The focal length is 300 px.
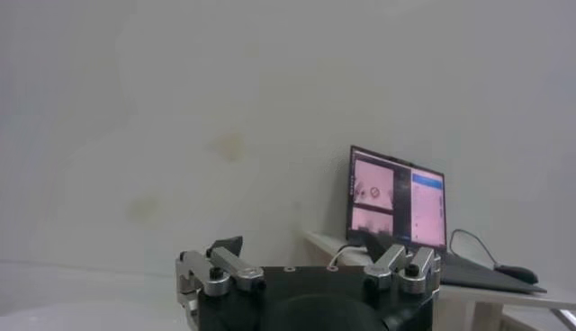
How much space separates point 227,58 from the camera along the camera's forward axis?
2.322ft

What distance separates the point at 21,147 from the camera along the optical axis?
0.57 metres

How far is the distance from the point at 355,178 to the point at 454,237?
0.48m

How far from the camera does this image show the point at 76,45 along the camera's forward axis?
0.60 meters

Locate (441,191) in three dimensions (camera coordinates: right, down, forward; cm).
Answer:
(46.5, 6.2, 90.9)

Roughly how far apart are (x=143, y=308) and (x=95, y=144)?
13.71 inches

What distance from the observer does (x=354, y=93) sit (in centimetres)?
83.7

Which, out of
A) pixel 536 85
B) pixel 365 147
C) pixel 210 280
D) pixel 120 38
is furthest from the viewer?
pixel 536 85

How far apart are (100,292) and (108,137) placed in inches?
12.15

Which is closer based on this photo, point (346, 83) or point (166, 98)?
point (166, 98)

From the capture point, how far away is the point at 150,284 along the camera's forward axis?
604mm

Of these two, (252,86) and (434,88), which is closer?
(252,86)

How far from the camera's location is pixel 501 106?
1.06 m

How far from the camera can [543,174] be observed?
1150 millimetres

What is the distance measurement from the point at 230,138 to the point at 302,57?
290 millimetres

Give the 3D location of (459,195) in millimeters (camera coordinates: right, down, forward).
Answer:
(569, 83, 992)

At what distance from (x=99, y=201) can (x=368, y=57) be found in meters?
0.77

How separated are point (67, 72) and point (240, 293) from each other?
67.6 centimetres

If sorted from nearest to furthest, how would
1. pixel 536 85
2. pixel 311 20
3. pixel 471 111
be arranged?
pixel 311 20 < pixel 471 111 < pixel 536 85

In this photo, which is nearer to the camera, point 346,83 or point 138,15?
point 138,15

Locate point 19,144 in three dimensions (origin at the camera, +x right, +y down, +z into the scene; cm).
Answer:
(-52.7, -5.2, 57.1)

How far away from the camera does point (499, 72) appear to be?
1.04 m

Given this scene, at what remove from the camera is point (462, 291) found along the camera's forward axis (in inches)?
20.41
